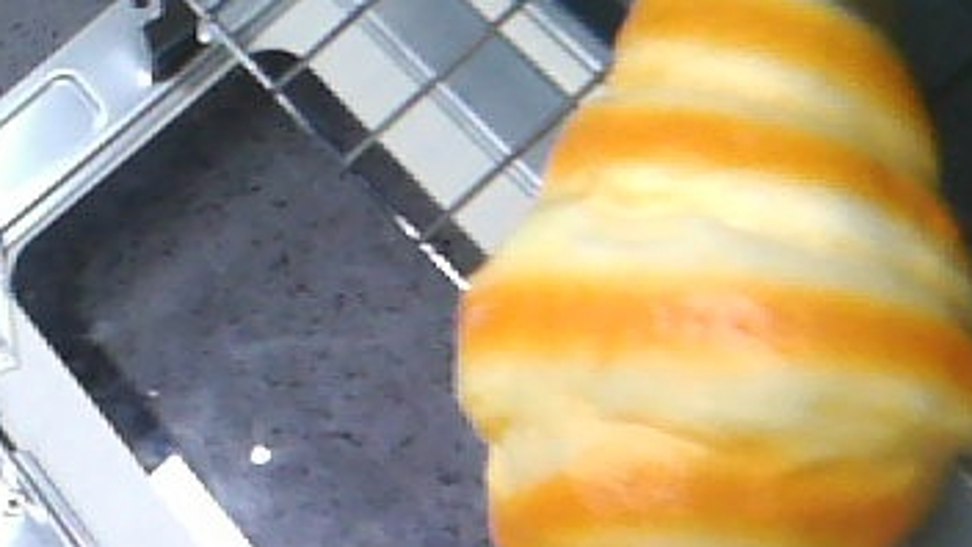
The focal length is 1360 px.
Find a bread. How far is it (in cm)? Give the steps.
Location: (730, 377)
Opposite edges: (461, 397), (965, 250)
Span in the image = √((965 − 461)² + (397 − 250)²) = 525 px
True span ≈ 7.8 cm
Distance = focal length × true span ÷ span in the image = 1360 × 7.8 ÷ 525 = 20.2 cm
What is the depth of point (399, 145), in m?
0.307
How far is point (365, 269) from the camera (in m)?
0.338
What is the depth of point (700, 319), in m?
0.194
